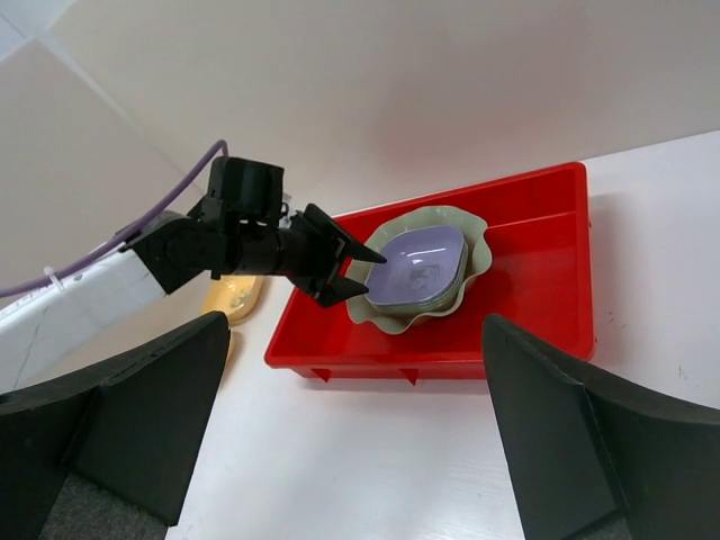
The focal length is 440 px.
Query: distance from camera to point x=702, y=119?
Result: Its depth is about 58.0 cm.
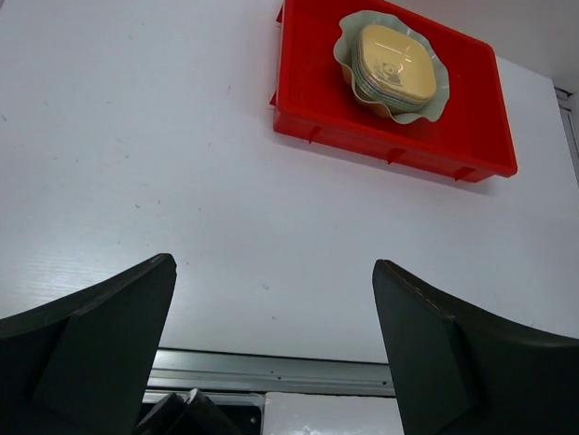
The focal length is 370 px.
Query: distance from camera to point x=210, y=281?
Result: Its depth is about 45.2 cm.
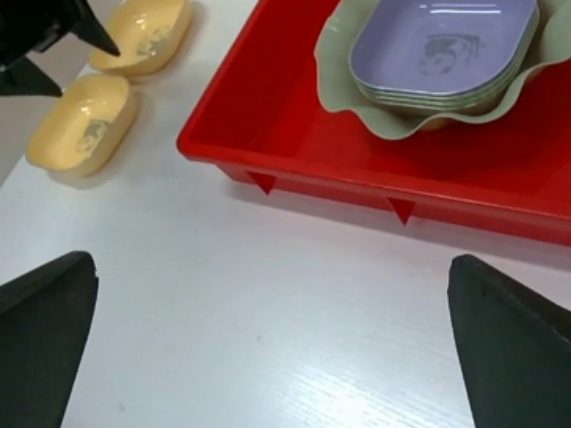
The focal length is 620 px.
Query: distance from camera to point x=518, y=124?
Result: Its depth is about 49.6 cm.
